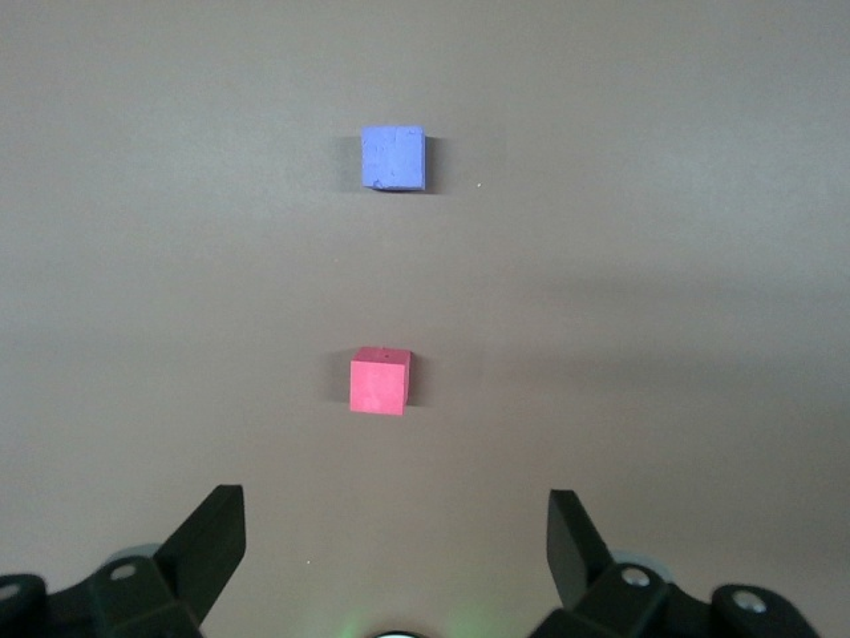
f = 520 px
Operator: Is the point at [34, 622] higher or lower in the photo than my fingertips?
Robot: lower
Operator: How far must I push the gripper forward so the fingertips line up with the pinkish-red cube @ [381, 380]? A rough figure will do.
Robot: roughly 40cm
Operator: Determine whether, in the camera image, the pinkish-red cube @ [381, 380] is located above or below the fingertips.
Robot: above
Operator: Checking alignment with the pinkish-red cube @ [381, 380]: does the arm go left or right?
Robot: left
